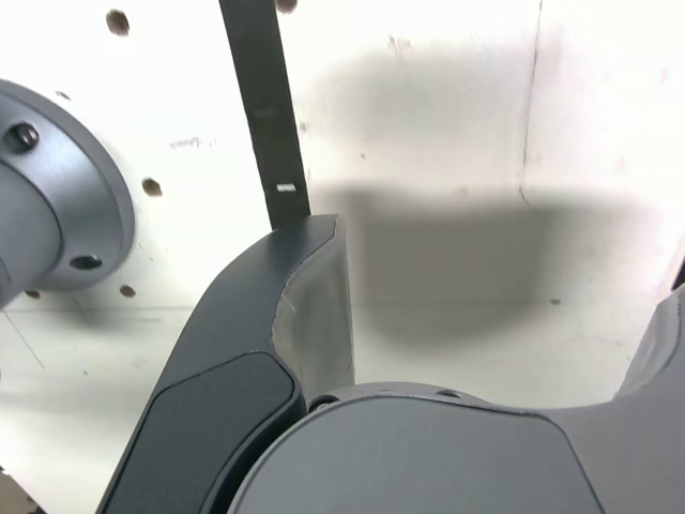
[request] Calculate the distance from pixel (x=581, y=371) to pixel (x=331, y=90). Measure in cm. No need to be exact.
[reply] 20 cm
[request] nearer the camera? pixel (x=43, y=262) or pixel (x=519, y=376)
[reply] pixel (x=43, y=262)
[request] Range to pixel (x=485, y=46), in cm? No need to be exact.
[reply] 15 cm
